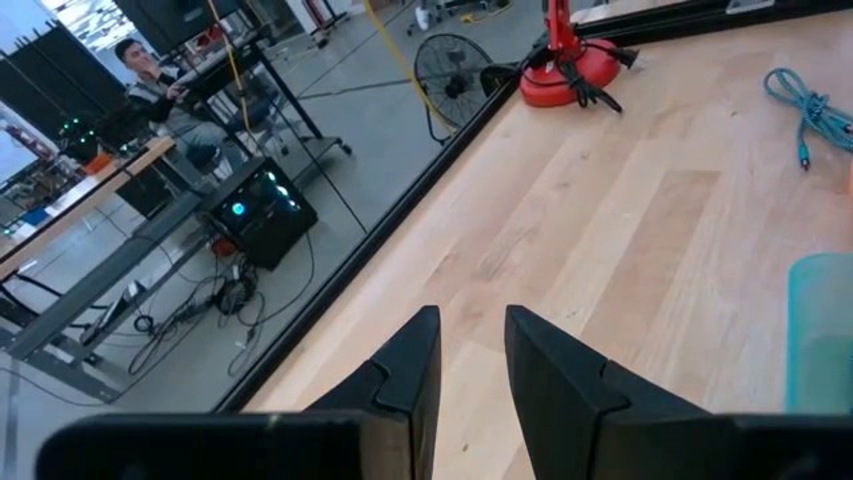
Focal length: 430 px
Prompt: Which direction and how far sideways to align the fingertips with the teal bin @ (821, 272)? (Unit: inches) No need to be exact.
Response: 10 inches to the right.

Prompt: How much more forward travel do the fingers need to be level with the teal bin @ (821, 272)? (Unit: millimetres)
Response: ~173 millimetres.

